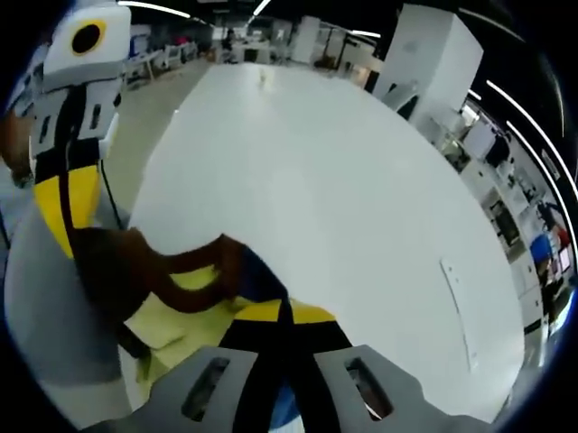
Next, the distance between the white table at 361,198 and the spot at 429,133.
Around 278.1 cm.
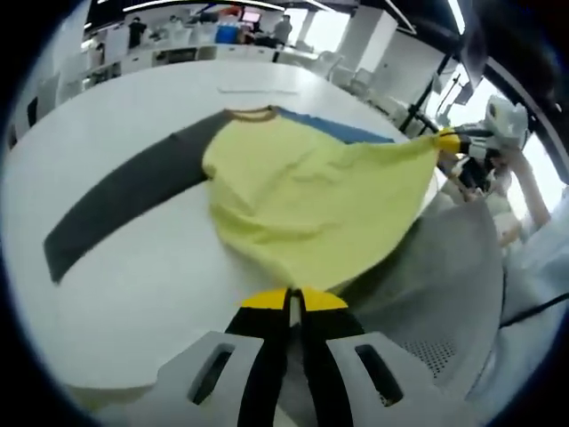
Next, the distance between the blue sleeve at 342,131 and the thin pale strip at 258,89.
Around 31.5 cm.
